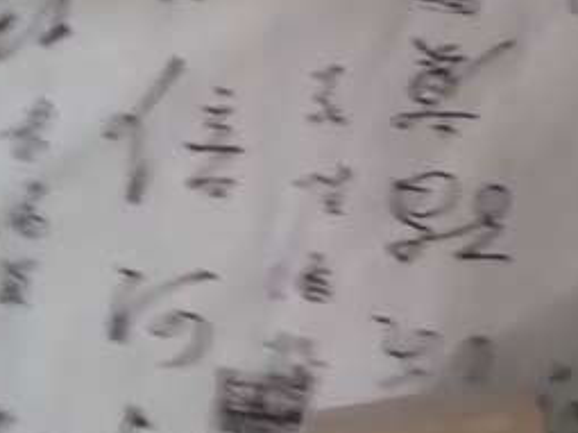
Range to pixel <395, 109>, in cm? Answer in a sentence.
Pixel <395, 109> has a depth from the camera of 34.9 centimeters.

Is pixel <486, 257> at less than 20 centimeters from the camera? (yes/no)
no

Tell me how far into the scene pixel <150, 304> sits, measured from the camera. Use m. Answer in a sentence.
The z-distance from the camera to pixel <150, 304> is 0.354 meters.

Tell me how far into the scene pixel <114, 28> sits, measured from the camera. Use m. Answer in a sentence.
Relative to the camera, pixel <114, 28> sits at a depth of 0.365 meters.

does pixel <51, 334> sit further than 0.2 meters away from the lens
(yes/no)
yes

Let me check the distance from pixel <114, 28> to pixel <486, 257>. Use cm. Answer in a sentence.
The Euclidean distance from pixel <114, 28> to pixel <486, 257> measures 14.9 centimeters.

